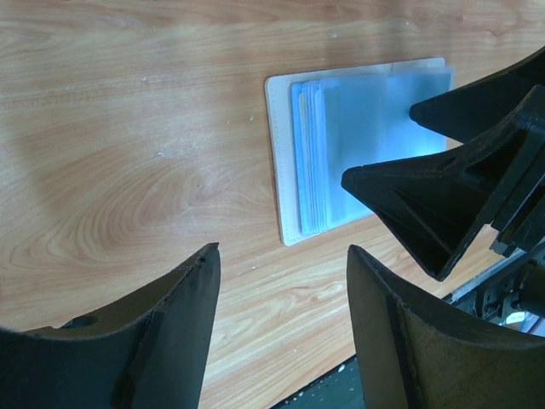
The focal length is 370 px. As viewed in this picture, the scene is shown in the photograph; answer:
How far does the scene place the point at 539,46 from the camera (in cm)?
36.3

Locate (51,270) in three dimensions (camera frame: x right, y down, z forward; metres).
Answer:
(-0.101, 0.030, 0.170)

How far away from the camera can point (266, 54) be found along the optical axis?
0.668 ft

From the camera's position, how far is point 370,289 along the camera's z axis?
0.347 feet

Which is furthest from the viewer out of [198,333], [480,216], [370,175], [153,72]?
[370,175]

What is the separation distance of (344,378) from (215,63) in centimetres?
26.7

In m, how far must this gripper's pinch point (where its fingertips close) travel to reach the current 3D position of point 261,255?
0.086

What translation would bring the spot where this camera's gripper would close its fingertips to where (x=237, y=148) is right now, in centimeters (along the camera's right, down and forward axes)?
(-2.4, -5.0, 5.8)

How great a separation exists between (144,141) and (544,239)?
0.541 meters

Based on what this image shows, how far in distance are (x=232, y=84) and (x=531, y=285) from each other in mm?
438

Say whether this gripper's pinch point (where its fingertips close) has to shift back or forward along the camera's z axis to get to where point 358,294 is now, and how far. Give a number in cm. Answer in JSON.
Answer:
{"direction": "back", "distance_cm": 2.6}

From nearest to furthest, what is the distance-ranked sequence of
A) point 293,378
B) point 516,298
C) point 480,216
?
1. point 480,216
2. point 293,378
3. point 516,298

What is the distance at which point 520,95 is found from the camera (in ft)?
0.675

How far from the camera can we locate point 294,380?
0.912 feet

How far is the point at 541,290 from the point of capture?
42.0 centimetres

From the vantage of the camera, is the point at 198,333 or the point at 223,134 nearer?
the point at 198,333

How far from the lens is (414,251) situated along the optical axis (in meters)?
0.194

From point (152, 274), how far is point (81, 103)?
90mm

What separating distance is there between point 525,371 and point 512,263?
48.2cm

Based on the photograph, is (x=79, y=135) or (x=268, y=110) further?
(x=268, y=110)

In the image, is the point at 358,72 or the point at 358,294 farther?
the point at 358,72

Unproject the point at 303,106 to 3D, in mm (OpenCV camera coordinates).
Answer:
(18, -57, 217)

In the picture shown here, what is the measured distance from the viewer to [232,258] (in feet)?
0.729

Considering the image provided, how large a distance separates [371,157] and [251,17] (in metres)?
0.120

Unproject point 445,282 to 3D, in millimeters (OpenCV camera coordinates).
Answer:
(179, 80, 370)

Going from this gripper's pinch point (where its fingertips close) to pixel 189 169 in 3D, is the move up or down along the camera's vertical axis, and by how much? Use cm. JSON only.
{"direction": "up", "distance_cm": 3.7}

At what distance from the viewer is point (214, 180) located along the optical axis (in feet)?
0.670
